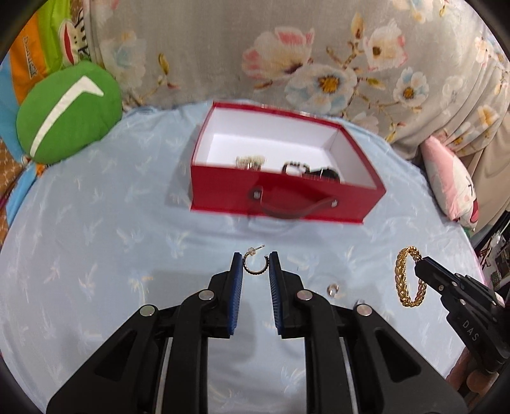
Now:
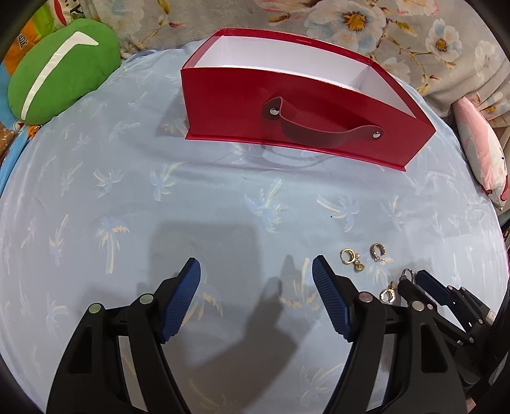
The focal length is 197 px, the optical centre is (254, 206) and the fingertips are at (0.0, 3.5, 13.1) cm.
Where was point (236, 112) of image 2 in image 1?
[229, 195]
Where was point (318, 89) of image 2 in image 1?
[288, 180]
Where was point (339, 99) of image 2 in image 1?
[304, 182]
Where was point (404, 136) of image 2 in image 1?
[358, 201]
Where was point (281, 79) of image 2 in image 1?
[261, 175]
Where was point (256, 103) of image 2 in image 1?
[244, 189]
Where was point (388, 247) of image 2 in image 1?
[342, 286]
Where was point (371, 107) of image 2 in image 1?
[328, 186]
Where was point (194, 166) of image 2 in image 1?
[200, 234]
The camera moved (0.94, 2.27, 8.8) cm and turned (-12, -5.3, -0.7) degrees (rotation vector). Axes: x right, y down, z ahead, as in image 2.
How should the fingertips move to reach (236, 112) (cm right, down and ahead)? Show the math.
Same point in image 1: (229, 195)
Lens distortion: too large to triangulate
Depth ≈ 19.0 cm
Right of the camera ≈ -2.0 cm
Down from the camera ≈ -10.0 cm
Offset = (right, down, depth) − fingertips = (-2.0, -10.0, 19.0) − (0.0, 3.5, 13.1) = (-2.0, -13.5, 5.9) cm
Between the fingers? no
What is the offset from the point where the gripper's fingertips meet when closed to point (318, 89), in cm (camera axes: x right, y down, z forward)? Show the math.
Same point in image 1: (288, 180)
Lens distortion: too large to triangulate
Depth ≈ 15.9 cm
Right of the camera ≈ 6.2 cm
Down from the camera ≈ -11.3 cm
Offset = (right, down, depth) − fingertips = (6.2, -11.3, 15.9) − (0.0, 3.5, 13.1) = (6.2, -14.8, 2.8) cm
Between the fingers? no
